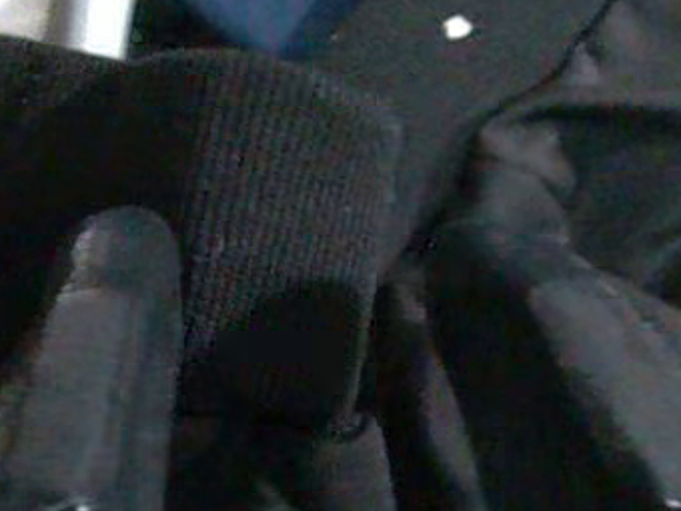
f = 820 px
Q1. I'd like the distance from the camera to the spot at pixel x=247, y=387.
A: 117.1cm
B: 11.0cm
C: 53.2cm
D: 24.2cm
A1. B: 11.0cm

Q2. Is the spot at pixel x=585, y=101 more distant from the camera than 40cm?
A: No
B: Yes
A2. A: No

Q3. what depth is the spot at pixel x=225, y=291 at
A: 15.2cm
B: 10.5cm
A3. B: 10.5cm

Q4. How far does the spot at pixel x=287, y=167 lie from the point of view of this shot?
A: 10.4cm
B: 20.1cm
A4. A: 10.4cm

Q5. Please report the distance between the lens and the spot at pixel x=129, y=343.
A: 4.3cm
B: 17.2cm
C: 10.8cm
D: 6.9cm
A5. D: 6.9cm

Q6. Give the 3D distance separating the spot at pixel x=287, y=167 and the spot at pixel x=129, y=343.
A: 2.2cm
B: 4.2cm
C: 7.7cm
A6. B: 4.2cm

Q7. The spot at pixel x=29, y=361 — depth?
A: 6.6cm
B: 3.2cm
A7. A: 6.6cm

